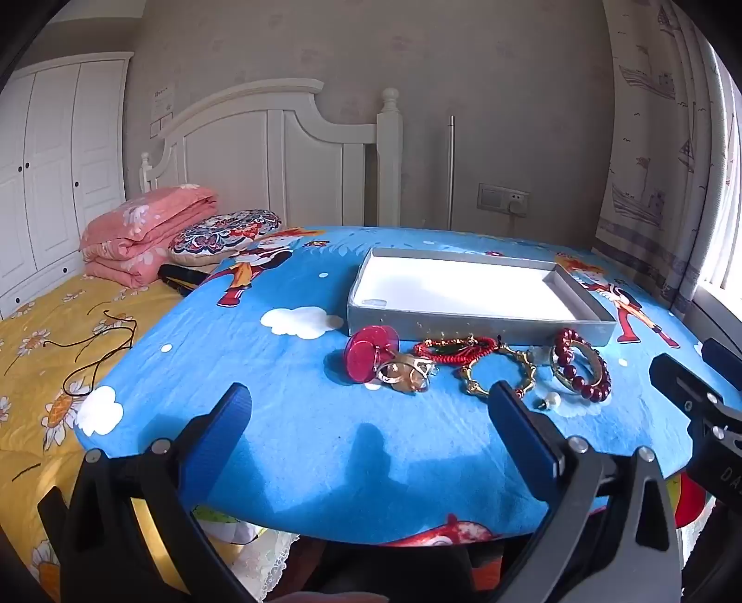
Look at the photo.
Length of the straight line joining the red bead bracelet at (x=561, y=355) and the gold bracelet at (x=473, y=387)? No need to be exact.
Around 85 millimeters.
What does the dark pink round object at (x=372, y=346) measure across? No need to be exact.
Around 29 millimeters.
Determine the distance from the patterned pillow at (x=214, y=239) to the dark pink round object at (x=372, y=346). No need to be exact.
Around 676 millimeters.
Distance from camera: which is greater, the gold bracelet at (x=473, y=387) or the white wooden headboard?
The white wooden headboard.
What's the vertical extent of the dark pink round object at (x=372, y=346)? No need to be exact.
Around 37 millimeters.
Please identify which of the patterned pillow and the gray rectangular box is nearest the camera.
The gray rectangular box.
